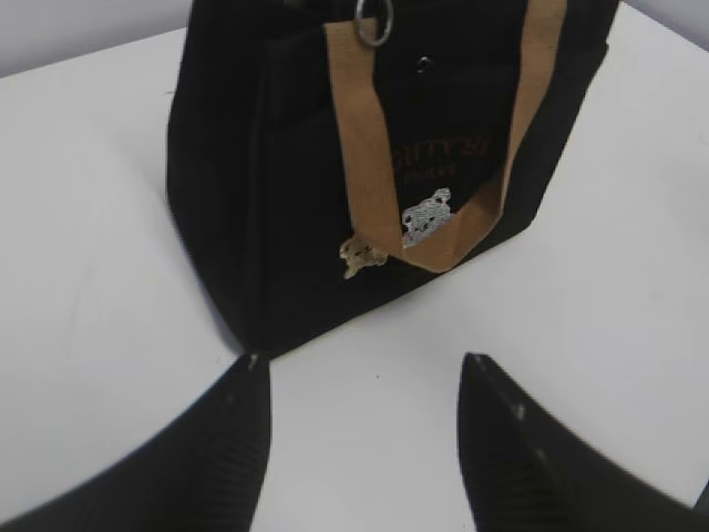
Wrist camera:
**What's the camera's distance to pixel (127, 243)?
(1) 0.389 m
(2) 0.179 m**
1

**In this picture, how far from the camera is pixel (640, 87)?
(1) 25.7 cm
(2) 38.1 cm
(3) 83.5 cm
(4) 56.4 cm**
4

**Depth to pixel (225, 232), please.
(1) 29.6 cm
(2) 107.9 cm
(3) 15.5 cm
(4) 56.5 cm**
1

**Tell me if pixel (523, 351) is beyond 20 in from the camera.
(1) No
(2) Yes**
1

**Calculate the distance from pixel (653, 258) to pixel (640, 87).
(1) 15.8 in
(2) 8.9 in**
2

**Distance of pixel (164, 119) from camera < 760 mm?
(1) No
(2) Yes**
2

